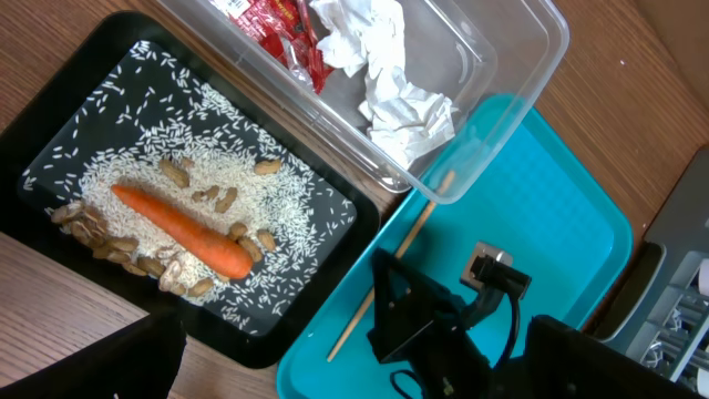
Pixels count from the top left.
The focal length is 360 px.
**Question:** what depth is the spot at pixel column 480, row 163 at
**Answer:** About 29 cm

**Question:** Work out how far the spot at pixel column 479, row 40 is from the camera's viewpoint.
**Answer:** About 37 cm

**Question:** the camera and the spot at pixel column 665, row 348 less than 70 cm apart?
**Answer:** Yes

